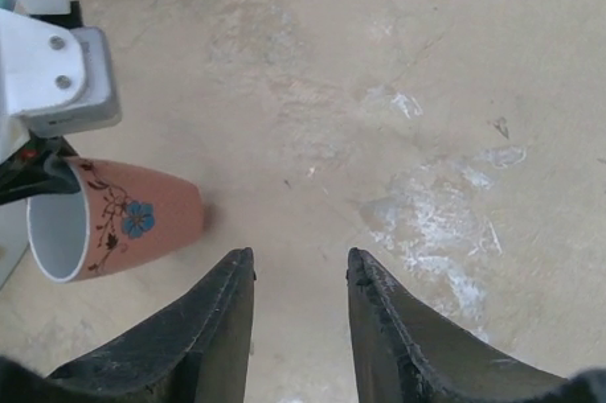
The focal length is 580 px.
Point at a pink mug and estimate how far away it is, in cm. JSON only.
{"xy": [106, 229], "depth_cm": 35.5}
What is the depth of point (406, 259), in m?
0.38
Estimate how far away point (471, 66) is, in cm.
37.9
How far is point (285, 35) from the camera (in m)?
0.46
